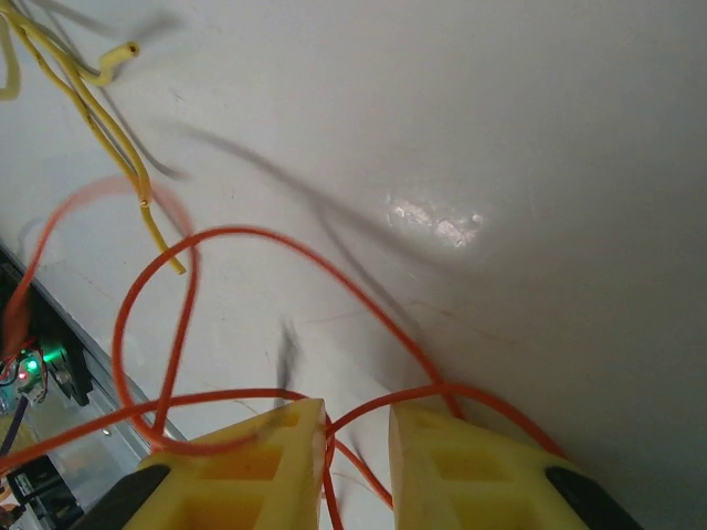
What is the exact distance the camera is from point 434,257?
78mm

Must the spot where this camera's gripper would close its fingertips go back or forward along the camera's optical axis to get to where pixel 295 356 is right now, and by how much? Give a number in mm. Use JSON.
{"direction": "forward", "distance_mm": 26}

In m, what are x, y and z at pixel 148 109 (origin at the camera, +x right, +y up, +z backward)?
(-0.058, 0.045, -0.124)

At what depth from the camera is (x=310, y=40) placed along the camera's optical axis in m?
0.08

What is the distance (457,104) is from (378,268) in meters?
0.04

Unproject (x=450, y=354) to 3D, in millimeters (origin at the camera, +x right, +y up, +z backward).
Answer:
(19, -17, -83)

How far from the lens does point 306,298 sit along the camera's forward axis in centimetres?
10.7

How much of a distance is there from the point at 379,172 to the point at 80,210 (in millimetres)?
172

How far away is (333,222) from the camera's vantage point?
91mm

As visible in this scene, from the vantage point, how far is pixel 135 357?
0.723ft

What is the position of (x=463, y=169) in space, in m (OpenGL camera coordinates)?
(0.018, 0.015, -0.068)

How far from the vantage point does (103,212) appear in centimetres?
17.6

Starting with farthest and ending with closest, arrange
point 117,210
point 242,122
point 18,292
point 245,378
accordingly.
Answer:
point 18,292
point 117,210
point 245,378
point 242,122

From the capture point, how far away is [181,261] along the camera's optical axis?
0.14m

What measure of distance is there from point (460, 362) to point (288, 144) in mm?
56

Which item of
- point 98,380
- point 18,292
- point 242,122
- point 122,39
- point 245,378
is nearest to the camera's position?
point 242,122

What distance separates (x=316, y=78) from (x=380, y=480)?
0.327 ft

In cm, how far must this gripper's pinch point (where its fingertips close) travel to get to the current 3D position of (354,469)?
3.6

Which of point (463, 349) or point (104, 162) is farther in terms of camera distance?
point (104, 162)

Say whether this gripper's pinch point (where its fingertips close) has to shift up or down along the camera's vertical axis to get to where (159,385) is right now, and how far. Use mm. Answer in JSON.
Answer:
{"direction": "down", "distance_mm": 25}

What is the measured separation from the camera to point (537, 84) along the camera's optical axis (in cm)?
5.7

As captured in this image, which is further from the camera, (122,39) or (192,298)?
(192,298)

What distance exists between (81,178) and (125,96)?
67mm

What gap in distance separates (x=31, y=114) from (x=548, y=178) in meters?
0.22

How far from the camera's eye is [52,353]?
1.077 ft

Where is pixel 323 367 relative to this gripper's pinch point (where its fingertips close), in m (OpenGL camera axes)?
(-0.009, 0.007, -0.019)

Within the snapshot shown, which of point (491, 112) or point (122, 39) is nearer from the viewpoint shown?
point (491, 112)
